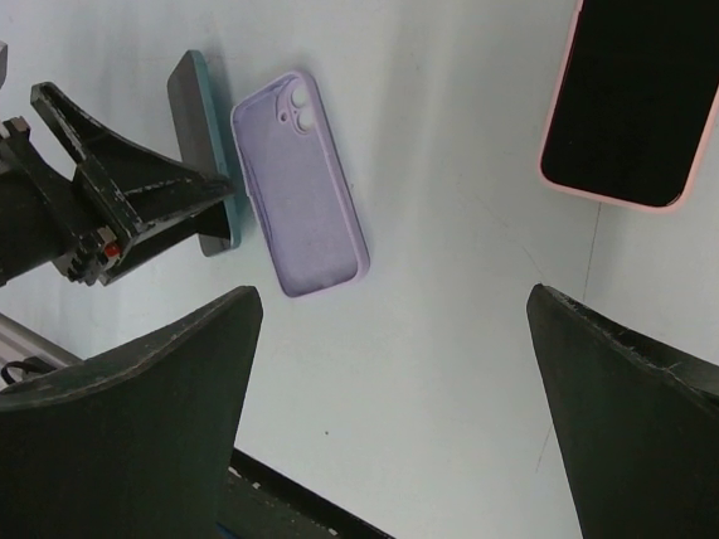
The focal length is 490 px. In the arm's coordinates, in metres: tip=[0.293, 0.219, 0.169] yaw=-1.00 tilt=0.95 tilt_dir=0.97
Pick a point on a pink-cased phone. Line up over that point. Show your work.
Pink-cased phone: at (650, 73)
Where the gripper would land: (523, 258)
Gap right in the picture: about 0.065 m
Gap up in the picture: about 0.092 m
Picture right, in the arm's axes = (cos(yaw), sin(yaw)) = (cos(-1.00), sin(-1.00)) = (0.540, -0.841)
Picture up, in the arm's axes = (-sin(yaw), cos(yaw)) = (0.841, 0.540)
Move = gap right * picture right + gap up * picture up = 0.065 * (0.540, -0.841) + 0.092 * (0.841, 0.540) = (0.112, -0.005) m
Target = tip + move = (0.293, 0.219) + (0.112, -0.005) = (0.405, 0.214) m
Distance to move = sqrt(0.112^2 + (-0.005)^2) = 0.112 m
Lined up already (within 0.02 m)? 0.112 >= 0.02, so no
